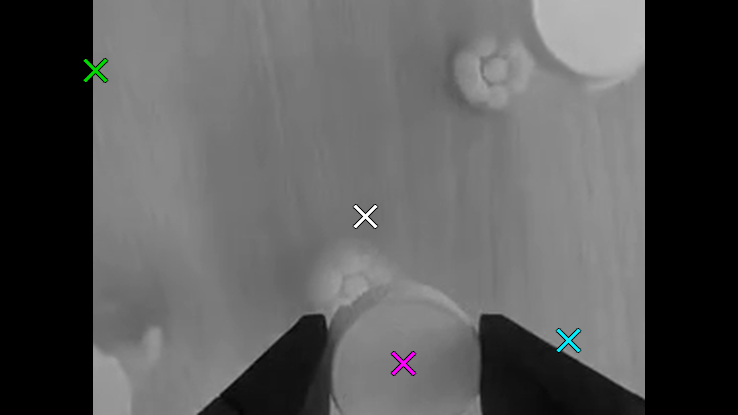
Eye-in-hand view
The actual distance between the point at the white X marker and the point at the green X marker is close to 7.7 centimetres.
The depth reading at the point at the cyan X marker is 17.5 centimetres.
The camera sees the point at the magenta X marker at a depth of 9.9 centimetres.
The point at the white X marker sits 16.7 centimetres from the camera.
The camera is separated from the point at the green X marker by 15.8 centimetres.
